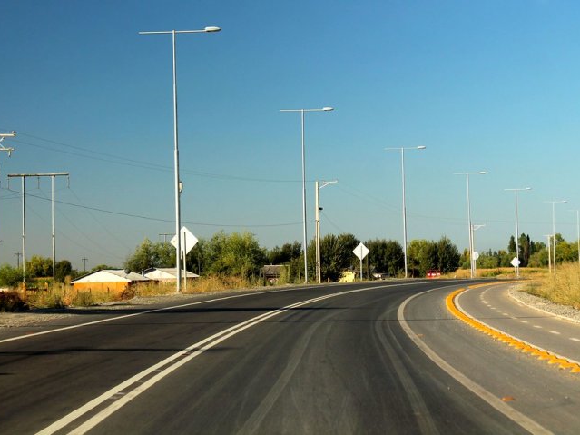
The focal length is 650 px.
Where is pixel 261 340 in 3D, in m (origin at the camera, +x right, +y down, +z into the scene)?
(-0.60, 2.61, 13.94)

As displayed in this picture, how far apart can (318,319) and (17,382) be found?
37.2 feet

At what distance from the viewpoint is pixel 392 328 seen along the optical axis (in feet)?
55.1

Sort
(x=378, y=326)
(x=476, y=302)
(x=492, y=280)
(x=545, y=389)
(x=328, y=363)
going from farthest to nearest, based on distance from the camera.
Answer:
1. (x=492, y=280)
2. (x=476, y=302)
3. (x=378, y=326)
4. (x=328, y=363)
5. (x=545, y=389)

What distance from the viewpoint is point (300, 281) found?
53754mm

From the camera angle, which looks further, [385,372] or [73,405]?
[385,372]

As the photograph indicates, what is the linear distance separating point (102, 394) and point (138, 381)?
36.0 inches

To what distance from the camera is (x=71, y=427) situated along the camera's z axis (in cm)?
658

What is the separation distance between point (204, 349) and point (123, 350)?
4.90ft

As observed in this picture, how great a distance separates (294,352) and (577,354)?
505 centimetres

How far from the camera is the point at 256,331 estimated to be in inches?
614

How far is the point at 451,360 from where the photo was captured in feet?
36.5

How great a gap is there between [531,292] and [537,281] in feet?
44.3

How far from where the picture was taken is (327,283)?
4967 cm

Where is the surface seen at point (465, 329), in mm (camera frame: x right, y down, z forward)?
(4381, 2794, 16381)

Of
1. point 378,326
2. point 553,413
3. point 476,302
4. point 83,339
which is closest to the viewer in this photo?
point 553,413

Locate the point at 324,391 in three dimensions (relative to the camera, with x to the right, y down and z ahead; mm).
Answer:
(444, 2247, 8432)

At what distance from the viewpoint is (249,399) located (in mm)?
7927

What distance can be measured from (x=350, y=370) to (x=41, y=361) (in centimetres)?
504

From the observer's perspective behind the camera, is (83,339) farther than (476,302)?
No

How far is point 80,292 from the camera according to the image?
26.6 m

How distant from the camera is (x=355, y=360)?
11193 millimetres

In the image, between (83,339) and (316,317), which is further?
(316,317)
